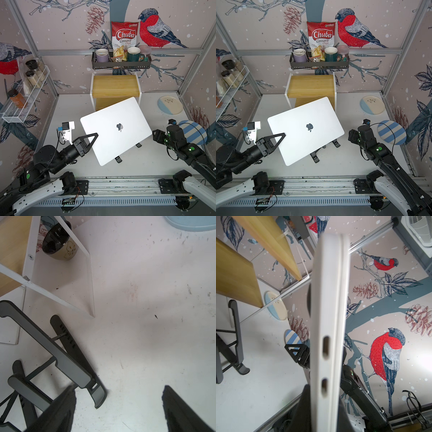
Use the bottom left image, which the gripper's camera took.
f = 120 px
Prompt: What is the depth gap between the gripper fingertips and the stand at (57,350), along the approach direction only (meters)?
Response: 0.107 meters.

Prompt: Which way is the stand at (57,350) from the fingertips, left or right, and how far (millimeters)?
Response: Left by 107 millimeters.

